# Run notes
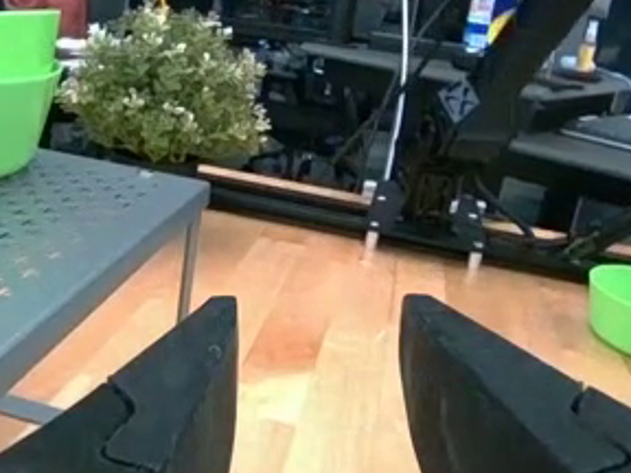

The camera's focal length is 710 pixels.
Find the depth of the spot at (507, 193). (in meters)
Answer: The distance between the lens and the spot at (507, 193) is 1.100 metres.
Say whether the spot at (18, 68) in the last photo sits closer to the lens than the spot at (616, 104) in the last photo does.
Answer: yes
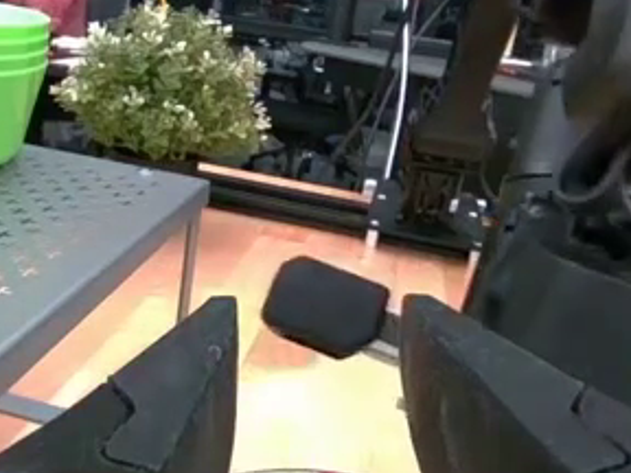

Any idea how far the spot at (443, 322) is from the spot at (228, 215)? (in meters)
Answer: The distance from the spot at (443, 322) to the spot at (228, 215) is 0.673 metres.
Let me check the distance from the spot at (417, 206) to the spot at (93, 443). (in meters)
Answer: Measured point to point, the spot at (417, 206) and the spot at (93, 443) are 0.700 metres apart.
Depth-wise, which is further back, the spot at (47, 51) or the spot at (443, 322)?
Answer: Comparing the spot at (443, 322) and the spot at (47, 51), the more distant object is the spot at (47, 51).
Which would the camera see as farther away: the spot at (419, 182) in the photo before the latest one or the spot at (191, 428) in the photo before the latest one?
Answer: Between the spot at (419, 182) in the photo before the latest one and the spot at (191, 428) in the photo before the latest one, the more distant from the lens is the spot at (419, 182) in the photo before the latest one.
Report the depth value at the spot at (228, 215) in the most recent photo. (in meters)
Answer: The spot at (228, 215) in the most recent photo is at a depth of 0.757 metres.
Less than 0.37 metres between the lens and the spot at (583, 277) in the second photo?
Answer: yes
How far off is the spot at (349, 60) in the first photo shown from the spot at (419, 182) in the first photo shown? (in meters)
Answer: The distance of the spot at (419, 182) in the first photo shown from the spot at (349, 60) in the first photo shown is about 0.547 metres.
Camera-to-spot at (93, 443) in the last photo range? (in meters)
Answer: The spot at (93, 443) in the last photo appears at a camera distance of 0.063 metres.
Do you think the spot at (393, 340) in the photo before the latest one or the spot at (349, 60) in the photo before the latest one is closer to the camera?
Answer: Between the spot at (393, 340) in the photo before the latest one and the spot at (349, 60) in the photo before the latest one, the one more in the foreground is the spot at (393, 340) in the photo before the latest one.
